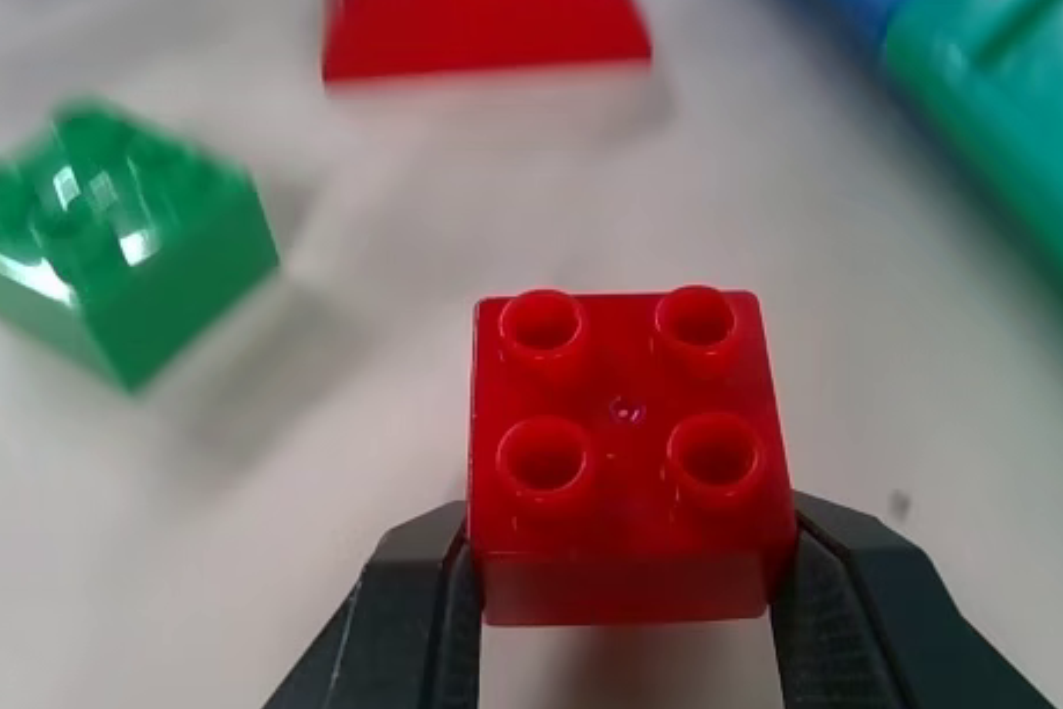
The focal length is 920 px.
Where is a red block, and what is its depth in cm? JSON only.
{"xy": [628, 485], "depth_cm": 8.7}
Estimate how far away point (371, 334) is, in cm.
14.0
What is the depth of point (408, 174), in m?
0.160
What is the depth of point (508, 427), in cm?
9.0
